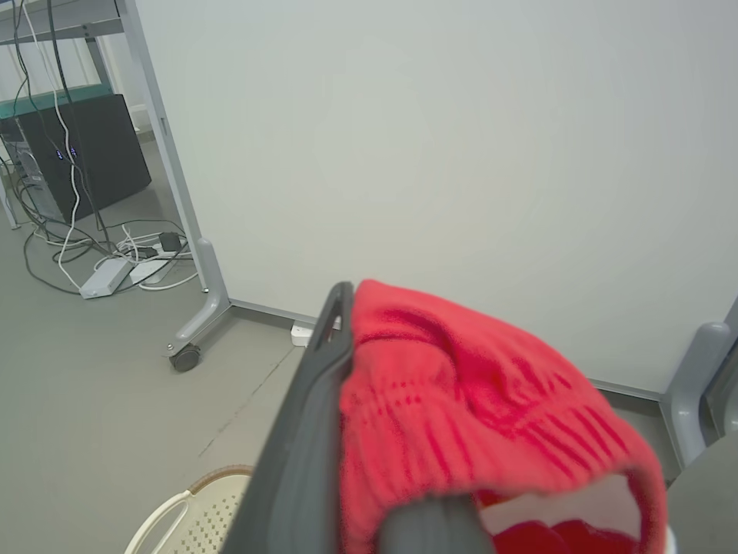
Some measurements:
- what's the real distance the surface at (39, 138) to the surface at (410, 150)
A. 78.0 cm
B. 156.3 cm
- B. 156.3 cm
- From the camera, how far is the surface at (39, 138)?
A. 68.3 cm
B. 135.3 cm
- B. 135.3 cm
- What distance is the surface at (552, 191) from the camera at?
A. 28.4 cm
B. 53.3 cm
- B. 53.3 cm
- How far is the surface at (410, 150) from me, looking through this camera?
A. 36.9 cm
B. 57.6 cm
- B. 57.6 cm
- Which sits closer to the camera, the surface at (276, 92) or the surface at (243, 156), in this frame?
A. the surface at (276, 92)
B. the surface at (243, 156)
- A. the surface at (276, 92)
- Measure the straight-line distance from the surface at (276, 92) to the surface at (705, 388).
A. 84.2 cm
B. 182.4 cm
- A. 84.2 cm
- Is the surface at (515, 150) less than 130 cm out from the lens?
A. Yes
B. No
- A. Yes
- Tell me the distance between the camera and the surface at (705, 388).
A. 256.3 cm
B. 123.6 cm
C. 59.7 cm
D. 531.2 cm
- C. 59.7 cm
